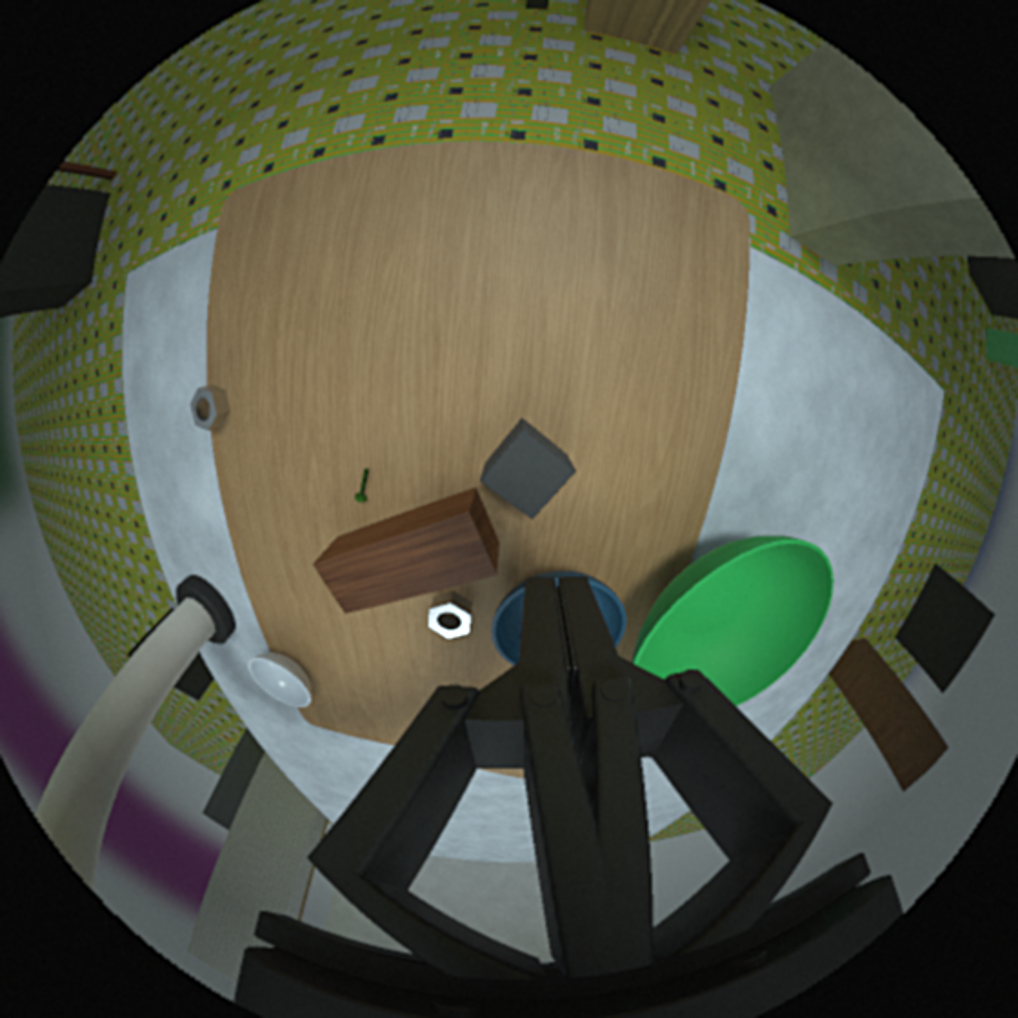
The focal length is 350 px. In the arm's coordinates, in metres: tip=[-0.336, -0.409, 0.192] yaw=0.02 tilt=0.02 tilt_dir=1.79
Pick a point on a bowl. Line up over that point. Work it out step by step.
Bowl: pixel (740, 615)
Spot straight below the gripper: (535, 480)
Error right in the image ~ 0.205 m
Error up in the image ~ -0.149 m
Image right, in the arm's axes = (cos(yaw), sin(yaw)) = (cos(0.02), sin(0.02)) = (1.000, 0.020)
Image up, in the arm's axes = (-sin(yaw), cos(yaw)) = (-0.020, 1.000)
Move = error right * image right + error up * image up = 0.205 * (1.000, 0.020) + (-0.149) * (-0.020, 1.000) = (0.208, -0.145) m
Goal = tip + move = (-0.336, -0.409) + (0.208, -0.145) = (-0.128, -0.554) m
Length of the move = sqrt(0.208**2 + (-0.145)**2) = 0.254 m
Lined up to begin with (within 0.02 m)? 0.254 >= 0.02, so no
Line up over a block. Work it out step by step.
Block: pixel (528, 469)
Spot straight below the gripper: (535, 480)
Error right in the image ~ -0.004 m
Error up in the image ~ 0.006 m
Image right, in the arm's axes = (cos(yaw), sin(yaw)) = (cos(0.02), sin(0.02)) = (1.000, 0.020)
Image up, in the arm's axes = (-sin(yaw), cos(yaw)) = (-0.020, 1.000)
Move = error right * image right + error up * image up = -0.004 * (1.000, 0.020) + 0.006 * (-0.020, 1.000) = (-0.004, 0.006) m
Goal = tip + move = (-0.336, -0.409) + (-0.004, 0.006) = (-0.340, -0.403) m
Length of the move = sqrt((-0.004)**2 + 0.006**2) = 0.007 m
Lined up to begin with (within 0.02 m)? 0.007 < 0.02, so yes
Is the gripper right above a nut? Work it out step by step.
Nut: pixel (446, 620)
Spot straight below the gripper: (535, 480)
Error right in the image ~ -0.072 m
Error up in the image ~ -0.131 m
Image right, in the arm's axes = (cos(yaw), sin(yaw)) = (cos(0.02), sin(0.02)) = (1.000, 0.020)
Image up, in the arm's axes = (-sin(yaw), cos(yaw)) = (-0.020, 1.000)
Move = error right * image right + error up * image up = -0.072 * (1.000, 0.020) + (-0.131) * (-0.020, 1.000) = (-0.069, -0.132) m
Goal = tip + move = (-0.336, -0.409) + (-0.069, -0.132) = (-0.405, -0.541) m
Length of the move = sqrt((-0.069)**2 + (-0.132)**2) = 0.149 m
Lined up (within 0.02 m)? 0.149 >= 0.02, so no
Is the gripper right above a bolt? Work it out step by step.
Bolt: pixel (362, 488)
Spot straight below the gripper: (535, 480)
Error right in the image ~ -0.118 m
Error up in the image ~ -0.013 m
Image right, in the arm's axes = (cos(yaw), sin(yaw)) = (cos(0.02), sin(0.02)) = (1.000, 0.020)
Image up, in the arm's axes = (-sin(yaw), cos(yaw)) = (-0.020, 1.000)
Move = error right * image right + error up * image up = -0.118 * (1.000, 0.020) + (-0.013) * (-0.020, 1.000) = (-0.118, -0.015) m
Goal = tip + move = (-0.336, -0.409) + (-0.118, -0.015) = (-0.454, -0.424) m
Length of the move = sqrt((-0.118)**2 + (-0.015)**2) = 0.119 m
Lined up (within 0.02 m)? 0.119 >= 0.02, so no
